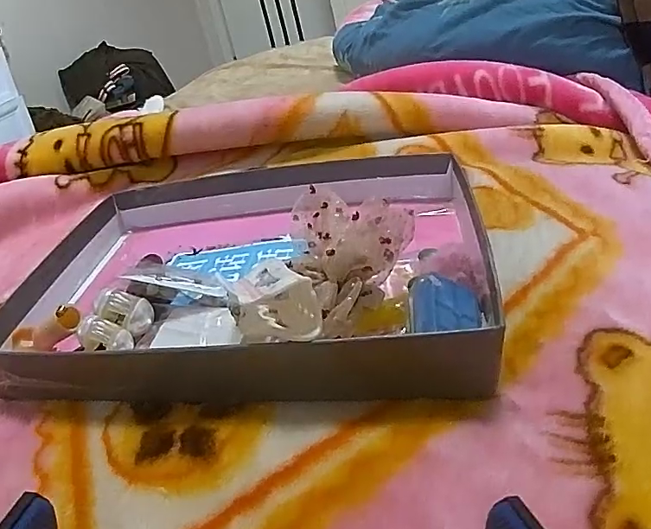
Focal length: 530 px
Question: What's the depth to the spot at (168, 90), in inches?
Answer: The spot at (168, 90) sits about 89 inches away.

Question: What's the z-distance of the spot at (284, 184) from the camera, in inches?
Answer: It's about 17 inches away.

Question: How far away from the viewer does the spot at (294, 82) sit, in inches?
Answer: I'd say 41 inches.

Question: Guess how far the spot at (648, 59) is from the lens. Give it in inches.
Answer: 20 inches.

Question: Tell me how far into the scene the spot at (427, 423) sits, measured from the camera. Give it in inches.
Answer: The depth is 9 inches.

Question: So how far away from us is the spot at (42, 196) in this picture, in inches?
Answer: I'd say 21 inches.

